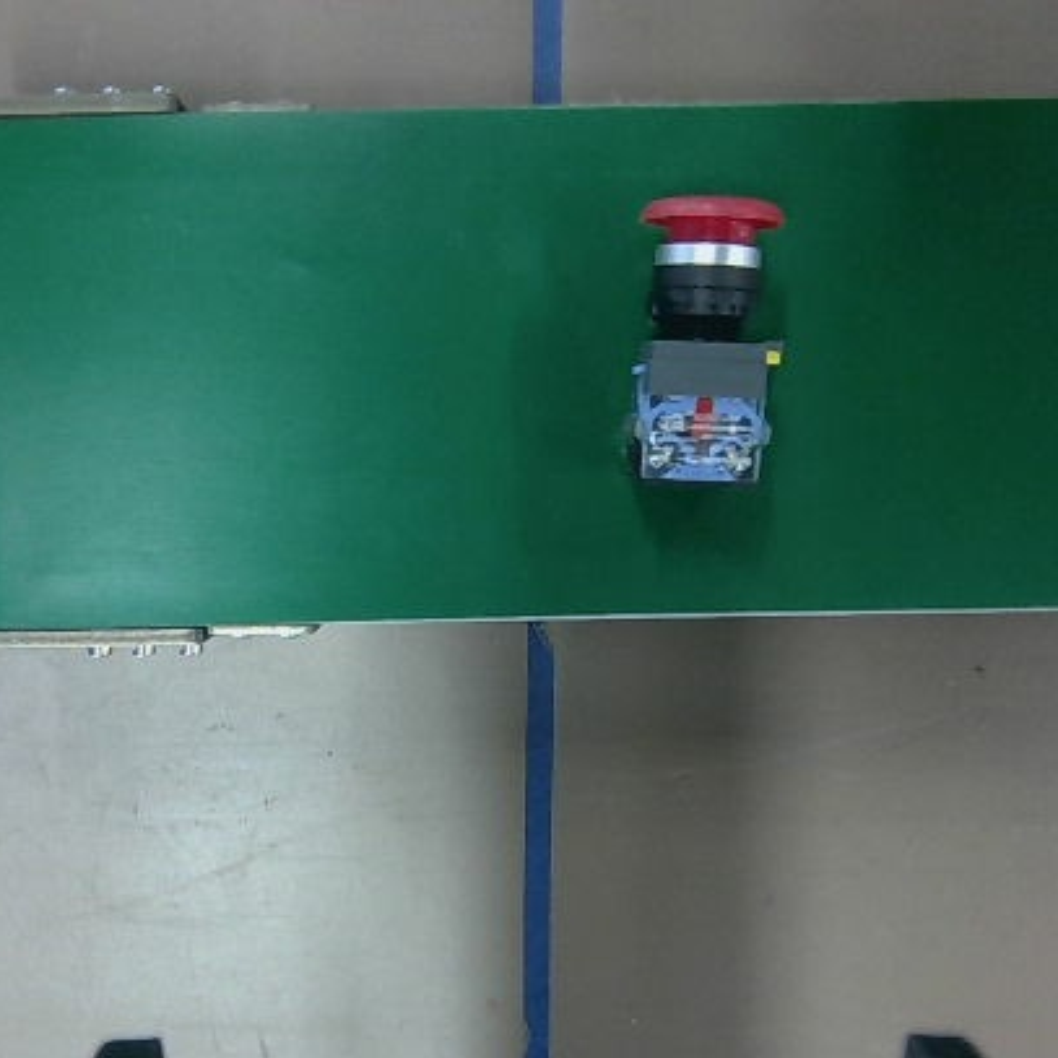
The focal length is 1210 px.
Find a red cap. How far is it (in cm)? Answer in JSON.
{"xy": [695, 219], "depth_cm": 34.4}
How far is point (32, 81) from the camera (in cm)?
41.5
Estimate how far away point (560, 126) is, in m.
0.352
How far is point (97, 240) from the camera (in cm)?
35.5
